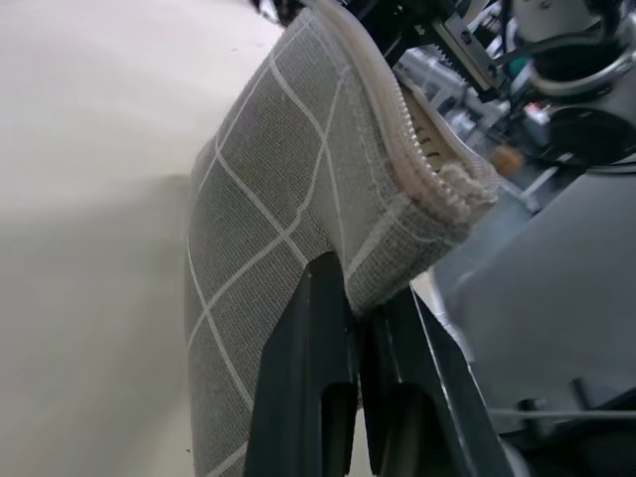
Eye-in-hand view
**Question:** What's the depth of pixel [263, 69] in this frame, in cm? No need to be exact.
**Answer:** about 14 centimetres

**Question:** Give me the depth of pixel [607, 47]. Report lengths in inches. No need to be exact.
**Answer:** about 10 inches

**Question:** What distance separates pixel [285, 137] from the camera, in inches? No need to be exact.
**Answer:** about 5 inches

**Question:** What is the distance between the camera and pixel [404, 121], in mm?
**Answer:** about 70 millimetres

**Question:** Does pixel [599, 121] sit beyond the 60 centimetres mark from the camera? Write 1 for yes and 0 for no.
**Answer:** 0

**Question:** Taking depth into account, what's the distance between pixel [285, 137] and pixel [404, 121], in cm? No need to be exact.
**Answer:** about 6 centimetres

